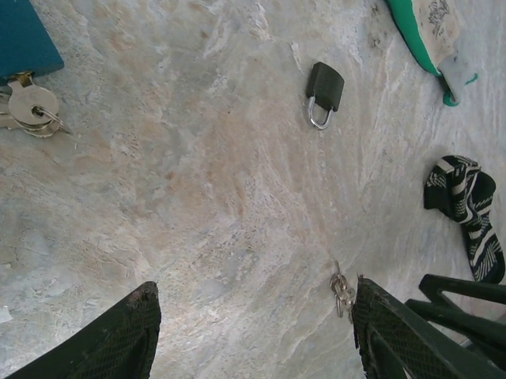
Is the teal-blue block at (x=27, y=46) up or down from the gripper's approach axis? Up.
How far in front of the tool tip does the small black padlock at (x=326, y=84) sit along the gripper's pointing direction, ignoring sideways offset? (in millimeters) 187 mm.
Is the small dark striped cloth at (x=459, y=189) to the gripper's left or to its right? Right.
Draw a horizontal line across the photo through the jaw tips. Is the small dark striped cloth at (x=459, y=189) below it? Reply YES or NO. NO.
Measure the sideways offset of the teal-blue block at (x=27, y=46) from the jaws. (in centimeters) Left 10.0 cm.
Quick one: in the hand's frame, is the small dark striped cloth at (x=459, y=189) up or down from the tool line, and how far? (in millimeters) Down 93 mm.
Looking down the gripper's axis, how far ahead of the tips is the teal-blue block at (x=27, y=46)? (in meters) 0.078 m.
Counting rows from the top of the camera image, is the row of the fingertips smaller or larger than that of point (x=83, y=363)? Smaller.
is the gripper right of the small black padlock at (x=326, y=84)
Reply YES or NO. NO.
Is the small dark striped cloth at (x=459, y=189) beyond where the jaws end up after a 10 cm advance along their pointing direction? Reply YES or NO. YES.
